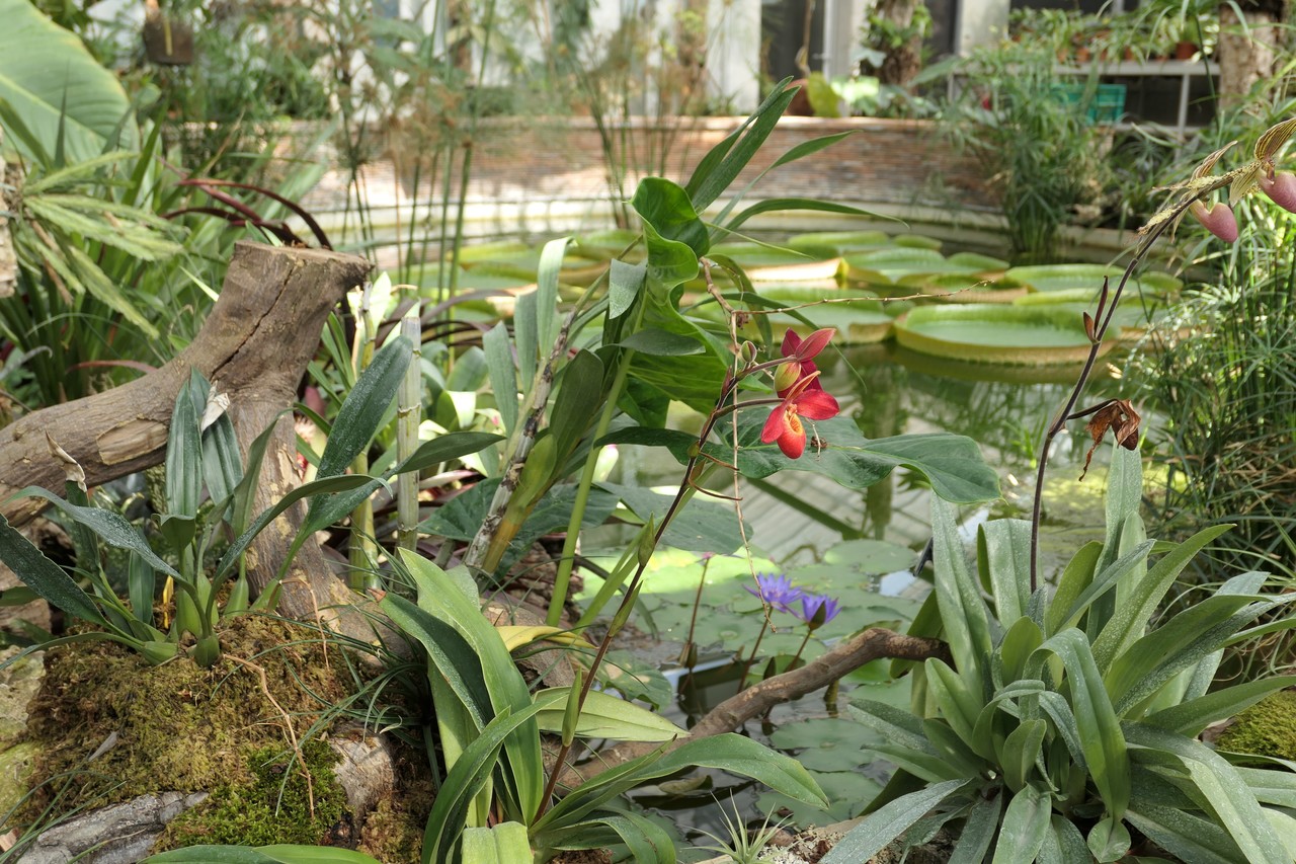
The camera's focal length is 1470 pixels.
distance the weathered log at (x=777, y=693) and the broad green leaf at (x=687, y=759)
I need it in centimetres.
21.1 cm
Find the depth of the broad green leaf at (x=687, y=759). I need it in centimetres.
129.2 cm
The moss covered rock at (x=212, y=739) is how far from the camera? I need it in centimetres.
129.4 cm
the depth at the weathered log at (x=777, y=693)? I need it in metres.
1.479 m
